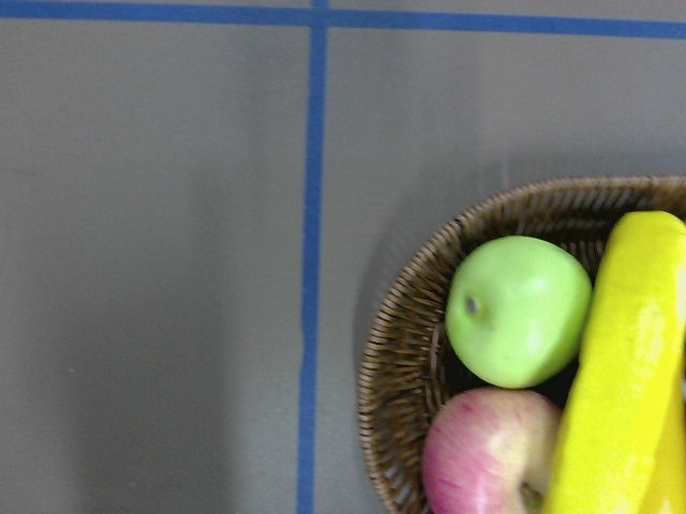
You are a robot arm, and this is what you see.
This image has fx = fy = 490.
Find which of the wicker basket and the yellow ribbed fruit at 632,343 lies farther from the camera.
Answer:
wicker basket
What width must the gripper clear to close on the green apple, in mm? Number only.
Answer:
62
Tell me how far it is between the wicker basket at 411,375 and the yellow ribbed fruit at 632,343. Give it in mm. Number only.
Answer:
107
